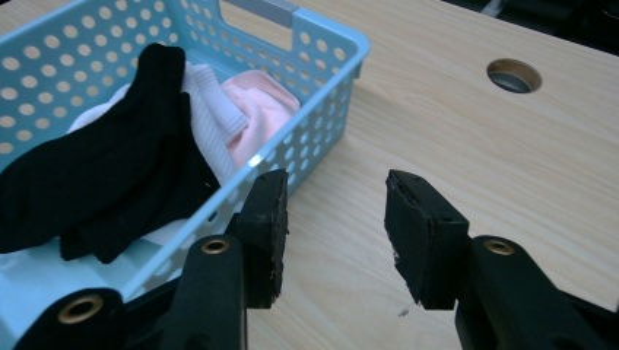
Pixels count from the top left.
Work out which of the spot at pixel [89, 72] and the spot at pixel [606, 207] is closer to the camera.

the spot at pixel [606, 207]

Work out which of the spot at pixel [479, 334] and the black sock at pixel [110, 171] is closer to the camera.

the spot at pixel [479, 334]

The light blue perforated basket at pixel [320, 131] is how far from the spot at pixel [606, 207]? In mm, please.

213 mm

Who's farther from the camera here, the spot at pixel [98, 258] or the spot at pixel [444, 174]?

the spot at pixel [444, 174]

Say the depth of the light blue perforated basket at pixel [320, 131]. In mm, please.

215 mm

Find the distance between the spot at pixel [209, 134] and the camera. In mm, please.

214 mm

